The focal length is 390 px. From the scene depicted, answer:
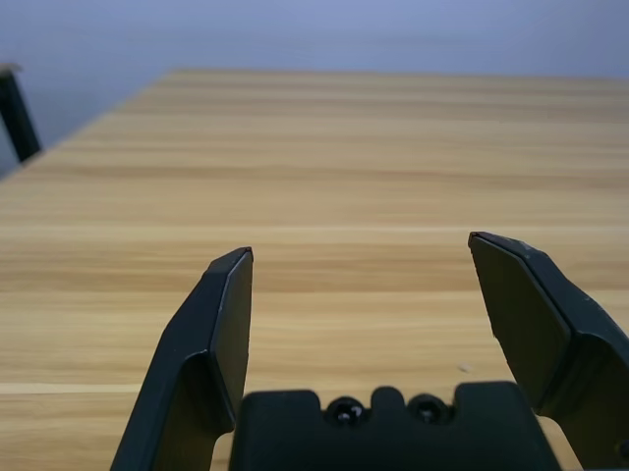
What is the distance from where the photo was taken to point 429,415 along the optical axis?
62 millimetres

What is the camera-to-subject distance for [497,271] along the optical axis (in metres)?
0.105

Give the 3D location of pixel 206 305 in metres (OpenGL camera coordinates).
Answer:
(-0.025, -0.015, -0.089)

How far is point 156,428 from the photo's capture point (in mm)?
63

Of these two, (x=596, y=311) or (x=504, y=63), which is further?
(x=504, y=63)

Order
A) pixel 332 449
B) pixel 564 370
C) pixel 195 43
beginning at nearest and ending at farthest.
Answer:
pixel 332 449
pixel 564 370
pixel 195 43

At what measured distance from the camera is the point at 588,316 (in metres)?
0.076

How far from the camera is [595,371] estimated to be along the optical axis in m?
0.072

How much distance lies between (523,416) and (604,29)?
875 millimetres

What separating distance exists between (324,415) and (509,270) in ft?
0.211

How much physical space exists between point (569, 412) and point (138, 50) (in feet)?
2.642

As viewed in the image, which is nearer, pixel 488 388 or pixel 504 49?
pixel 488 388

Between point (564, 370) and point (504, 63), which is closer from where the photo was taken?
point (564, 370)

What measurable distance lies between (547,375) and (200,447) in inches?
2.85

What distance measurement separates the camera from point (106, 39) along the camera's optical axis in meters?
0.680

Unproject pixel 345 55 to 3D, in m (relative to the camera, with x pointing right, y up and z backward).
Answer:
(0.055, 0.329, -0.695)

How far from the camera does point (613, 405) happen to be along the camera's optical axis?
69mm

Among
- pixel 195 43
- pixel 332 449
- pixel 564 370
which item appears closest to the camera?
pixel 332 449

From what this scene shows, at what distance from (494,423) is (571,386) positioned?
32mm

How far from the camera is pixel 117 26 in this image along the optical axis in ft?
2.196

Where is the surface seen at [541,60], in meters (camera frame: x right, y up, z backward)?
(0.412, 0.325, -0.701)

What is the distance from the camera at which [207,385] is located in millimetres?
79
